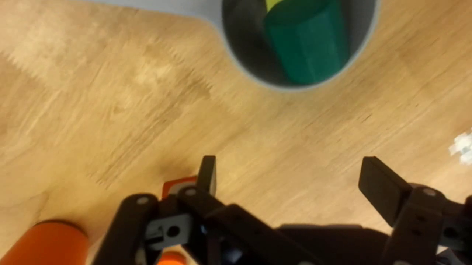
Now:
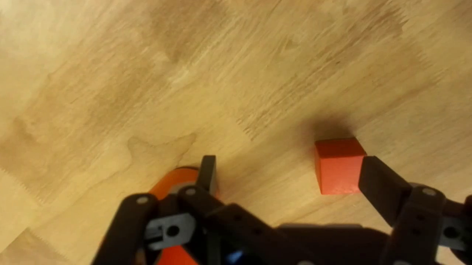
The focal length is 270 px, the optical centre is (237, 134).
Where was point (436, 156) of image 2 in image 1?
[262, 180]
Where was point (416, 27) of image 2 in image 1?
[220, 90]
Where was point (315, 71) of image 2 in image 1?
[147, 129]
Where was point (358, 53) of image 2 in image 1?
[179, 112]
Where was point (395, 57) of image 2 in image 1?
[210, 113]
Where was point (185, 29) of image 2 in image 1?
[5, 104]
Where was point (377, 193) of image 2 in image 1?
on the gripper
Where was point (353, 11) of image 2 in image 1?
[165, 81]
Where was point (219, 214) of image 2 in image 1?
on the gripper
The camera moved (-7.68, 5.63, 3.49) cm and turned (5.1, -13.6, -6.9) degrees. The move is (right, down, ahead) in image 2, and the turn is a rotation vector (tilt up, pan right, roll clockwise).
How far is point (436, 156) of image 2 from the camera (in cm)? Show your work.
Same point in image 1: (262, 180)
Lens distortion: small
With the camera's turn undone = (262, 180) rotated by (-5.1, 13.6, 6.9) degrees = (323, 215)
Parallax in x = 323 - 436 = -113 px
Pixels from centre = 323 - 237 = 86 px
Depth = (focal length * move right - pixels from centre * move ahead) / parallax = (270 * (-7.68) - 86 * 3.49) / (-113) = (-2073.6 - 300.14) / (-113) = -2373.74 / (-113) = 21.0 cm
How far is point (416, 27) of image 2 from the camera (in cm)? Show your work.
Same point in image 1: (220, 90)
Lens distortion: small
With the camera's turn undone = (220, 90) rotated by (-5.1, 13.6, 6.9) degrees = (288, 116)
Parallax in x = 288 - 416 = -128 px
Pixels from centre = 288 - 237 = 51 px
Depth = (focal length * move right - pixels from centre * move ahead) / parallax = (270 * (-7.68) - 51 * 3.49) / (-128) = (-2073.6 - 177.99) / (-128) = -2251.59 / (-128) = 17.6 cm
